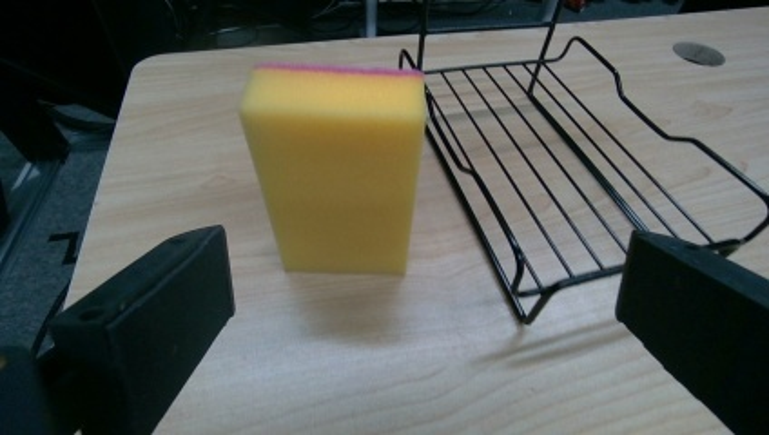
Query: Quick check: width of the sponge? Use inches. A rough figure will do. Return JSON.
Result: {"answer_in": 3}
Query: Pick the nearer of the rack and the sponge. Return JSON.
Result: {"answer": "sponge"}
